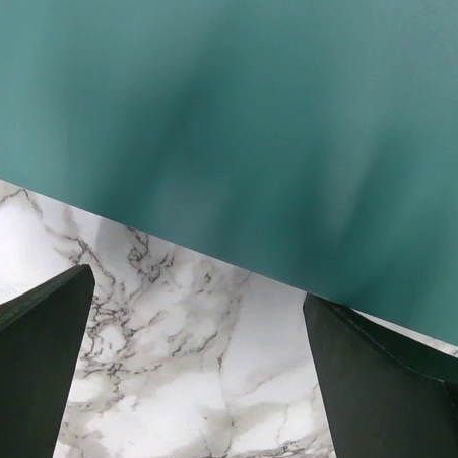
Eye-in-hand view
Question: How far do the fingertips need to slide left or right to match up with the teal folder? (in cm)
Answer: 5 cm to the right

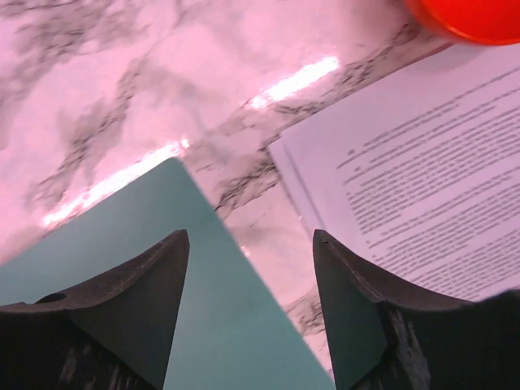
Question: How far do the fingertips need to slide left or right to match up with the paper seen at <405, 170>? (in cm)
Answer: 11 cm to the right

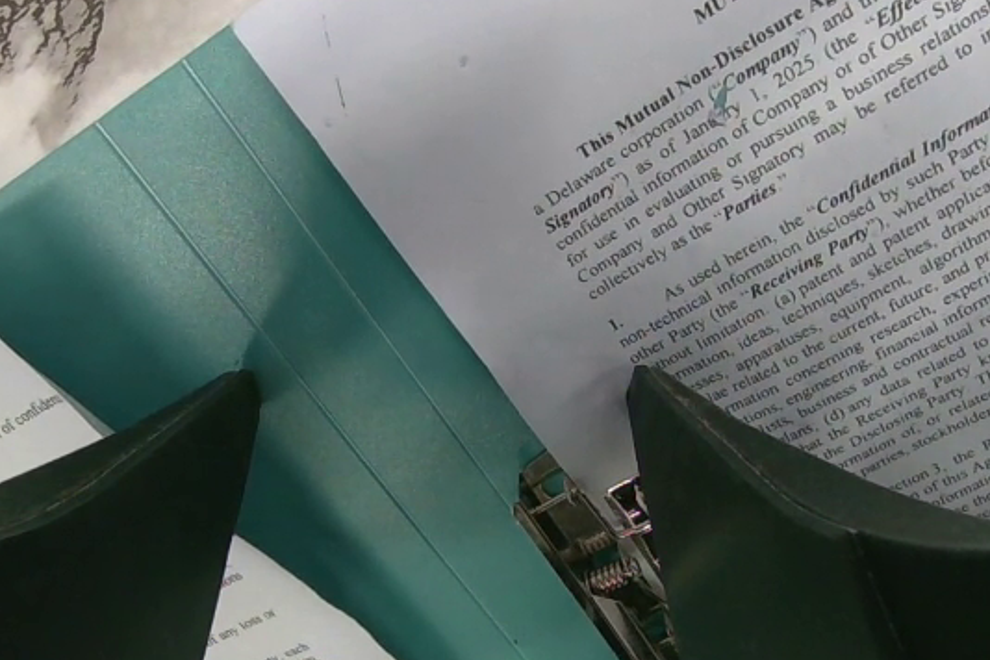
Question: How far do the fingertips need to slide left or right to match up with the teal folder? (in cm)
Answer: 5 cm to the left

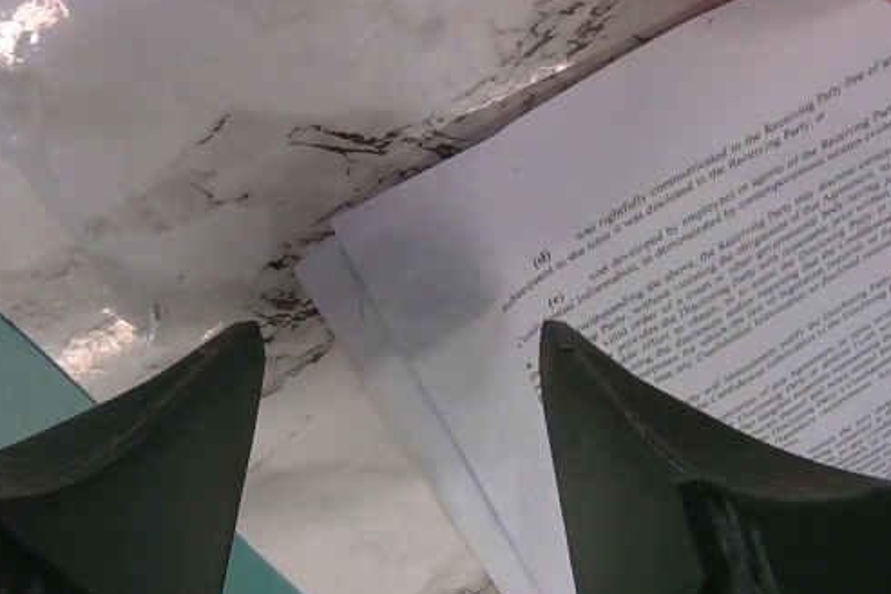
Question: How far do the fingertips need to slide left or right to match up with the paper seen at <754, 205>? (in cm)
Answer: 9 cm to the right

